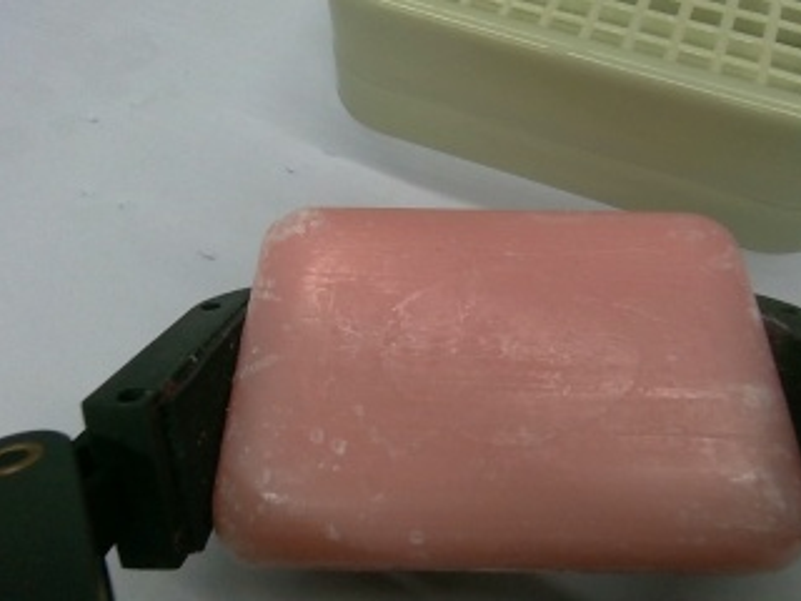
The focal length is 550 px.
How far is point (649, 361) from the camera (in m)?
0.069
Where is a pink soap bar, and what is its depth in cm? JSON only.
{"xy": [509, 411], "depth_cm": 6.6}
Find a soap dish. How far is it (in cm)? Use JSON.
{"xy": [727, 108], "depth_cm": 9.3}
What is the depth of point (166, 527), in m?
0.064
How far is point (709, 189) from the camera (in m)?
0.107
